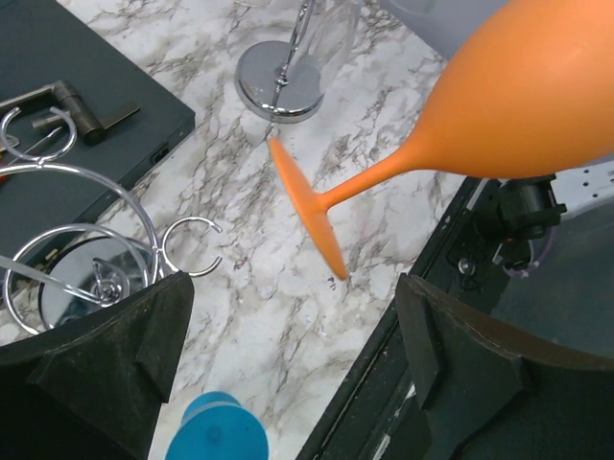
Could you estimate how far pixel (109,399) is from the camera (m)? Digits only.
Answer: 0.088
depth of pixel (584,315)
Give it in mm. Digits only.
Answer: 650
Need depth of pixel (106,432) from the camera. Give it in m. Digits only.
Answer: 0.087
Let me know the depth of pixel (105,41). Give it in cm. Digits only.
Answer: 50.5
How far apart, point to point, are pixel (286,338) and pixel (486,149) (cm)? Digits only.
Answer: 40.4
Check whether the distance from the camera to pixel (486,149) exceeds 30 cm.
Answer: no
